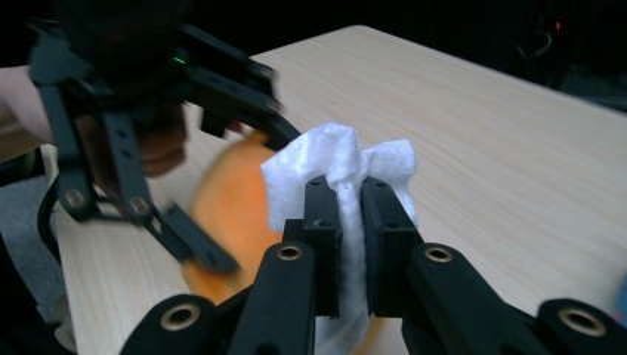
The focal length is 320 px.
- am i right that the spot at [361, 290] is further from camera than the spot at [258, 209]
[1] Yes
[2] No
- 2
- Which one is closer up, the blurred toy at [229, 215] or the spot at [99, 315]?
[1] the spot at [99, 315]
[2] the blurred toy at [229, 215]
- 2
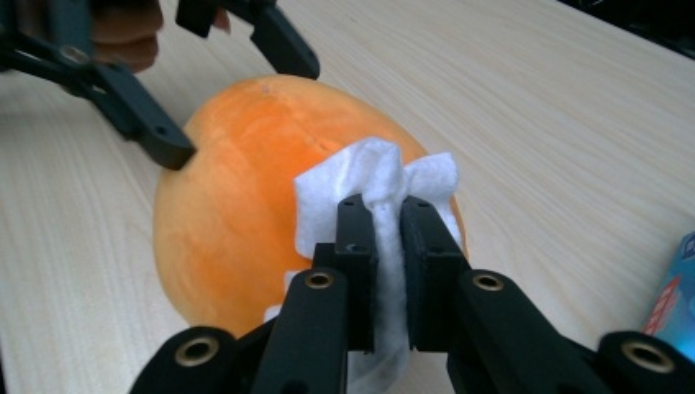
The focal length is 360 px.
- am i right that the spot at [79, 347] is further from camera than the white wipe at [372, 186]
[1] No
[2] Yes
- 2
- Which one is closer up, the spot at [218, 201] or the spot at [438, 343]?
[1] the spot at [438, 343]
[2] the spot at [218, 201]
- 1
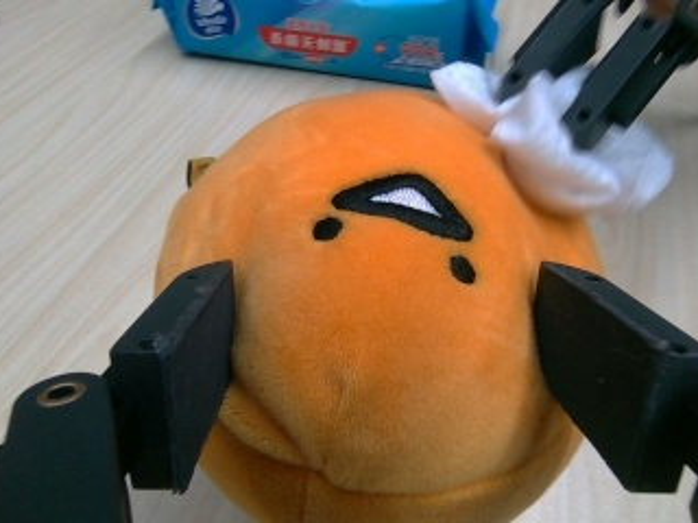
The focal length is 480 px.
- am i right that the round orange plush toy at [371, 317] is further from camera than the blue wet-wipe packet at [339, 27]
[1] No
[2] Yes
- 1
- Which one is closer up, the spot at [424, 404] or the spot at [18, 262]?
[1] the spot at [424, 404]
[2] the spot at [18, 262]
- 1
